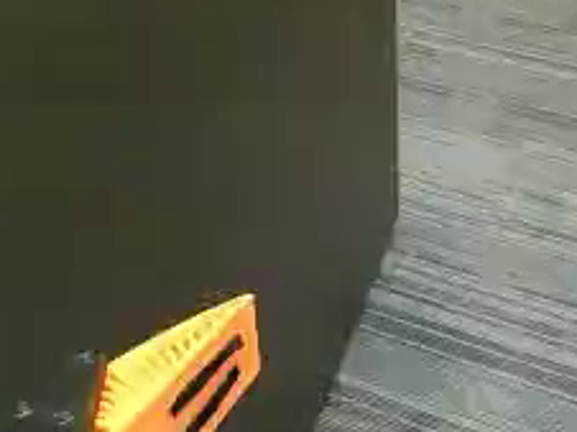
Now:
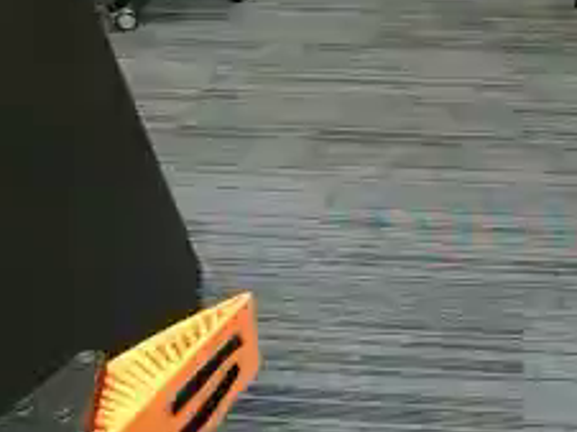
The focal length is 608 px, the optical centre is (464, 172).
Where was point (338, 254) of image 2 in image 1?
[515, 221]
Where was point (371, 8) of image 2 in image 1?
out of view
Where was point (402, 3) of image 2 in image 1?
out of view
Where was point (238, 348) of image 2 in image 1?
on the gripper
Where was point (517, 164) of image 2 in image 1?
out of view
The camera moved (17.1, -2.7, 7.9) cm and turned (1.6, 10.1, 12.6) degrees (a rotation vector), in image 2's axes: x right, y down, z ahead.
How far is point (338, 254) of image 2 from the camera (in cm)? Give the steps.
Match in image 1: (515, 221)
Lens distortion: small
Corrected for the turn = (515, 221) rotated by (-1.6, -10.1, -12.6) degrees = (420, 237)
Shift in x = 420 - 338 = 82 px
Pixels from centre = 420 - 464 = -44 px
Depth = (focal length × move right - pixels from centre × move ahead) / shift = (608 × 17.1 - (-44) × 7.9) / 82 = (10396.8 - (-347.6)) / 82 = 10744.4 / 82 = 131.0 cm
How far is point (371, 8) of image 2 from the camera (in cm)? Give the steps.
Match in image 1: out of view, so can't triangulate
Depth ≈ 215.7 cm
